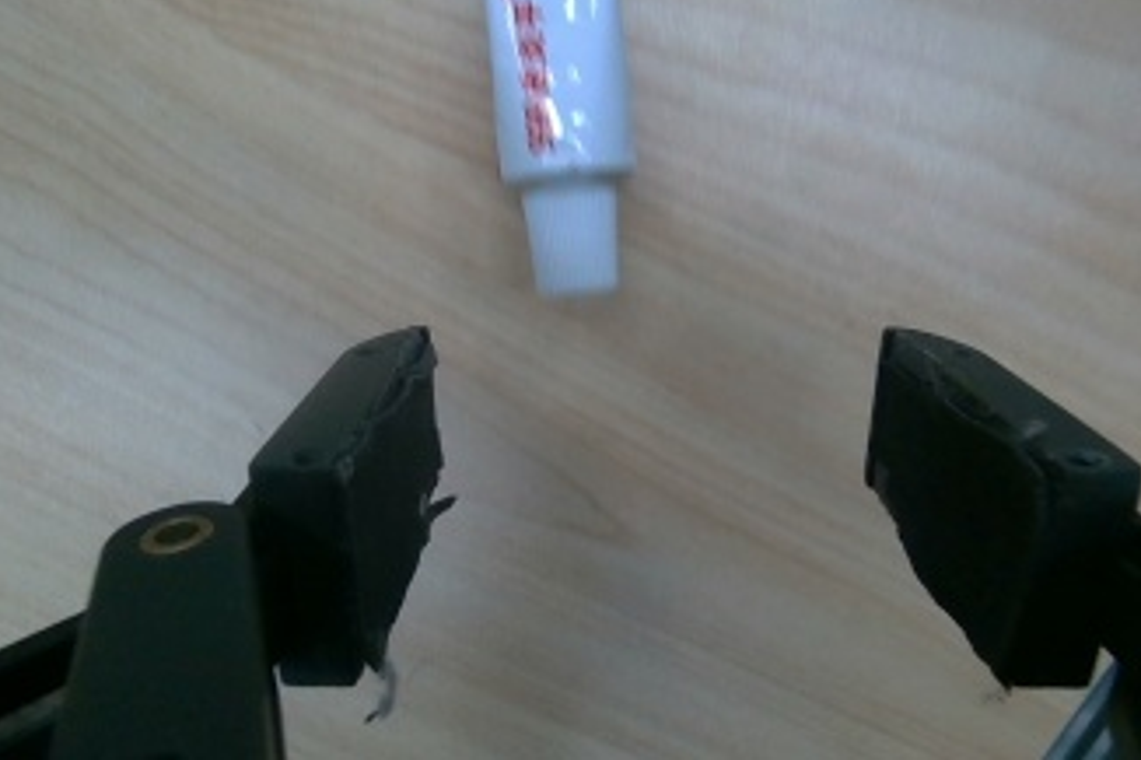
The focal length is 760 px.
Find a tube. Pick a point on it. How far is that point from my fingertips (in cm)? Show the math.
Where the fingertips would meet: at (653, 383), depth ≈ 11.2 cm
Tube: at (561, 92), depth ≈ 11.0 cm
Forward = object depth − fingertip depth = 11.0 − 11.2 = -0.2 cm
Right of the fingertips ≈ -1.3 cm
Down from the fingertips ≈ -4.2 cm
Total distance = √(forward² + right² + down²) = √((-0.2)² + (-1.3)² + (-4.2)²) = 4.4 cm
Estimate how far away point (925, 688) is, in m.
0.151
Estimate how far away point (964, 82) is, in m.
0.128
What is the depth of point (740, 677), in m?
0.149
